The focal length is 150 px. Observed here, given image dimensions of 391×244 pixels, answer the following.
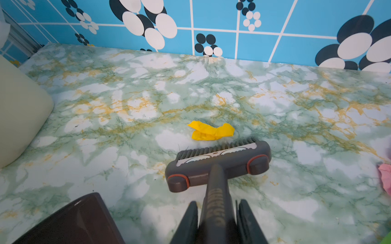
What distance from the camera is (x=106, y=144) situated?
0.33 metres

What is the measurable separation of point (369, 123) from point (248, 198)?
0.881 ft

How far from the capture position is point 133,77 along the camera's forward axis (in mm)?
424

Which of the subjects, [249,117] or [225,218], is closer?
[225,218]

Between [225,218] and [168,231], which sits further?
[168,231]

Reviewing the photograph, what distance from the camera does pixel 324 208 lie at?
206 mm

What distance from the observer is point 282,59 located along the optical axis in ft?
1.17

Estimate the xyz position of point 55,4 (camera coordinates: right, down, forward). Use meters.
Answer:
(-0.358, -0.286, 0.451)

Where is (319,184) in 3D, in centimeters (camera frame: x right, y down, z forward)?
(19.7, 9.5, 22.1)

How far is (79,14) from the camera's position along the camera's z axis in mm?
452

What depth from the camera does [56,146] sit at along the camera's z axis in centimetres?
35.3

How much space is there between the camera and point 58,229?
0.672 ft

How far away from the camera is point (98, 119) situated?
1.219 ft

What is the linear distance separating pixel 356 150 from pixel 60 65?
0.74 metres

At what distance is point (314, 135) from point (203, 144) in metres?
0.21

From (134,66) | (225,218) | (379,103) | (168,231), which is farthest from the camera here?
(134,66)

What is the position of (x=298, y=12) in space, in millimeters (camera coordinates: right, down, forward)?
(201, -201, 277)

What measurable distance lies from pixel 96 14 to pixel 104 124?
0.28 m

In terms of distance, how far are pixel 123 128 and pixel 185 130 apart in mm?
136

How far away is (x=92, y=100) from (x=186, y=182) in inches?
13.98

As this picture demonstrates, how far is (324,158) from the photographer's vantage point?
0.781 ft

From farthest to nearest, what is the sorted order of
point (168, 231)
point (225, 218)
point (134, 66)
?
point (134, 66)
point (168, 231)
point (225, 218)

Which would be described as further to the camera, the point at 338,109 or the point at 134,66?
the point at 134,66
